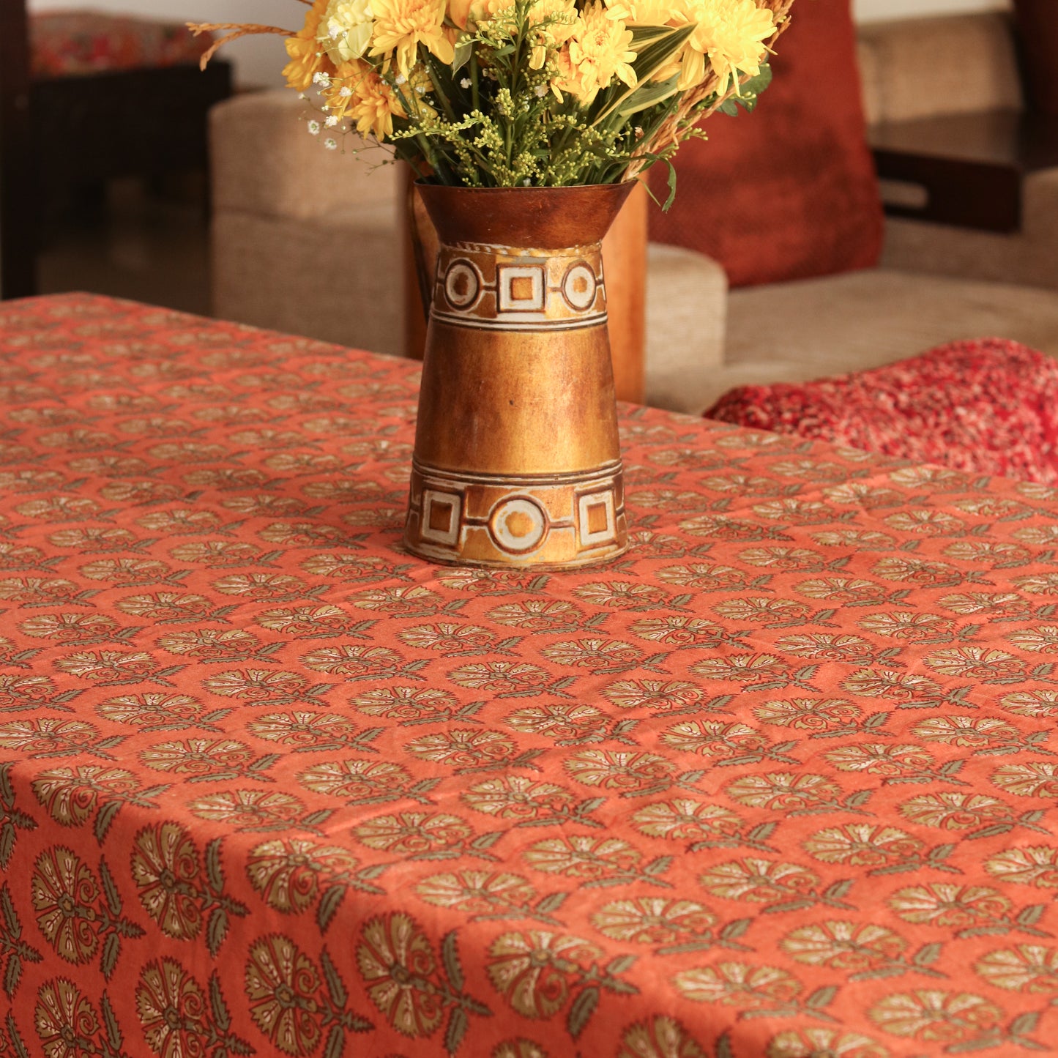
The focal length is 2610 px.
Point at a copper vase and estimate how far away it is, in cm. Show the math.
Location: (518, 383)
Edges: (515, 567), (522, 190)
Size in the image = √((522 - 515)² + (567 - 190)²) = 377 px
Physical size ≈ 25.0 cm
Distance from the camera = focal length · physical size / size in the image = 2610 · 25.0 / 377 = 173.1 cm
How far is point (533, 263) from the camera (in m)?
1.71
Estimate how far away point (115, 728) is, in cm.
150.4
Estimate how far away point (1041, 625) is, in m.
1.68
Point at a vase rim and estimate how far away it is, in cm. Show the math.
Location: (525, 187)
Edges: (415, 185), (637, 179)
Size in the image = √((637 - 415)² + (185 - 179)²) = 222 px
Physical size ≈ 14.7 cm
Distance from the camera = focal length · physical size / size in the image = 2610 · 14.7 / 222 = 172.8 cm
